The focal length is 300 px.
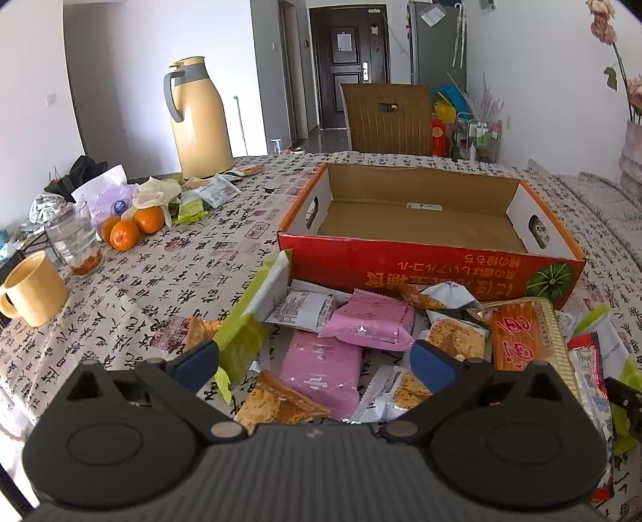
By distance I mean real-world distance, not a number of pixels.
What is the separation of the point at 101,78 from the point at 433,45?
12.276ft

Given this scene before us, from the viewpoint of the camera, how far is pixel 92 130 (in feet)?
9.23

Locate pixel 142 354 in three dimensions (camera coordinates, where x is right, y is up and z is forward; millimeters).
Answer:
(-176, -87, 258)

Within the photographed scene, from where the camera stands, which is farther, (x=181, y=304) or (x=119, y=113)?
(x=119, y=113)

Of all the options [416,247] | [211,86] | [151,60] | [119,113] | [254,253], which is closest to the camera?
[416,247]

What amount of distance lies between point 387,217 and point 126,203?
473mm

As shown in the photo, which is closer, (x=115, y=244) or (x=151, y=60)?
(x=115, y=244)

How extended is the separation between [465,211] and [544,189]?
304 millimetres

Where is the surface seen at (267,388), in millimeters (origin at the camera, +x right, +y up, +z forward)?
(-34, -83, 197)

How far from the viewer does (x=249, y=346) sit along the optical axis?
22.1 centimetres

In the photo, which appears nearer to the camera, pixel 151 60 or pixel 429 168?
pixel 429 168

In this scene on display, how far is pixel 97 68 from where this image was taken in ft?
7.47

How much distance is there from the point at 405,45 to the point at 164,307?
4.78 m

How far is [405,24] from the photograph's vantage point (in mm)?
3170

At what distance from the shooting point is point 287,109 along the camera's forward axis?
3186mm

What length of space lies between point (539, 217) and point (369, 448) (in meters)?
0.40

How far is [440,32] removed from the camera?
202.1 cm

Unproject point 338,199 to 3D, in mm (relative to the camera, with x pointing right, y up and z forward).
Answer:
(37, 114, 483)

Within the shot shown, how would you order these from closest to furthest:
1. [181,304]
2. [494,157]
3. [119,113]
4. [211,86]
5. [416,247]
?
[416,247]
[181,304]
[211,86]
[494,157]
[119,113]

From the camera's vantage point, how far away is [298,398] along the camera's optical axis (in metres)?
0.19

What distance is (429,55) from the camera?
2219 millimetres

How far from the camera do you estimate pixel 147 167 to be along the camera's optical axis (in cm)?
308.2

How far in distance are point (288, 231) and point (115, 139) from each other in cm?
389.5
